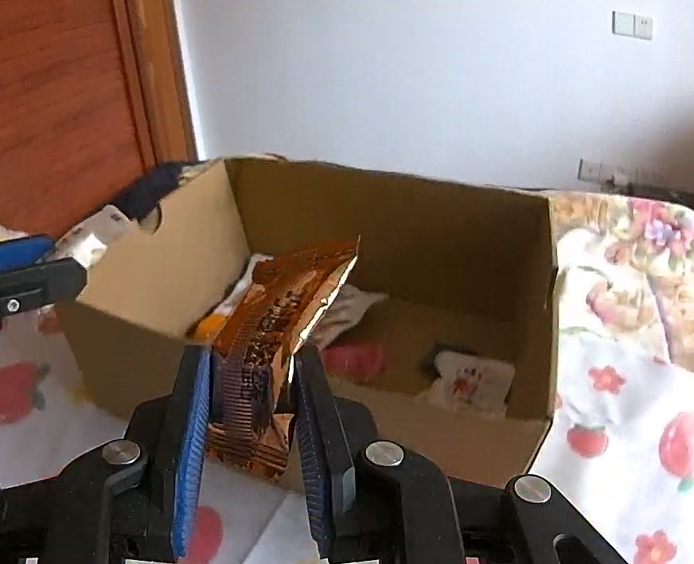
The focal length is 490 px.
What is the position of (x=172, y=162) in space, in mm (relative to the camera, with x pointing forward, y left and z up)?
(1245, 471, 324)

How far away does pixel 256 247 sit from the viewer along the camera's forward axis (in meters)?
0.49

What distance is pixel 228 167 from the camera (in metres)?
0.45

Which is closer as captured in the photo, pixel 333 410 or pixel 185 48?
pixel 333 410

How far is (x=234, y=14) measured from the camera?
1.85 metres

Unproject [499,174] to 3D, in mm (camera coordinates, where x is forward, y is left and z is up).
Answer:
(1935, -643, 424)

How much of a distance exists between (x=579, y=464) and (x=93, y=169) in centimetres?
108.7

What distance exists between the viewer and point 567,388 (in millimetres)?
364

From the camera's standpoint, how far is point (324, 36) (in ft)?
5.94

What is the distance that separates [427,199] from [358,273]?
0.336 ft

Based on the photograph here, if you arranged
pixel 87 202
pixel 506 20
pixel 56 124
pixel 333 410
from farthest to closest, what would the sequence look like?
pixel 506 20 > pixel 87 202 > pixel 56 124 > pixel 333 410

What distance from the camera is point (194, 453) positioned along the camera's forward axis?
0.08 meters

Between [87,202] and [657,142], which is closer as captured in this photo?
[87,202]

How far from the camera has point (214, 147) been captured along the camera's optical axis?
2.28 m

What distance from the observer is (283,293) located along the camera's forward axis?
12.2 cm

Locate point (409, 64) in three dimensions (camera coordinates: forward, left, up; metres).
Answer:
(1.784, -0.272, 0.835)

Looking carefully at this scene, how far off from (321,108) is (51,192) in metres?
1.36

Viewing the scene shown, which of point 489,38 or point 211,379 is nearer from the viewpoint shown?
point 211,379

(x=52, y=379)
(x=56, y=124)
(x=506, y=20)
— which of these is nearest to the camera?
(x=52, y=379)

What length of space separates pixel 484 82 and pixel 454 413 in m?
1.80

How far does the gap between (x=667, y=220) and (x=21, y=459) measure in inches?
50.90

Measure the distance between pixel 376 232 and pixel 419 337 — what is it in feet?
0.33

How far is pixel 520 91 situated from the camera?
171.0 centimetres
